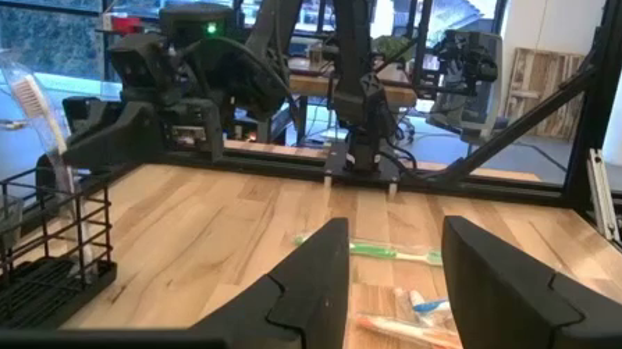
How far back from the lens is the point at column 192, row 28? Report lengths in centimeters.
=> 46.9 centimeters
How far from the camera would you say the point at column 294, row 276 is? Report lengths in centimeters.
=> 7.5 centimeters
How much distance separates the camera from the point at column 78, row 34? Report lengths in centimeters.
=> 426.9 centimeters
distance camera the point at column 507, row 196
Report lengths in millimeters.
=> 727 millimeters
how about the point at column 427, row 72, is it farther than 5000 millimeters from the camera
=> no
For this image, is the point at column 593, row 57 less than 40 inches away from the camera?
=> yes
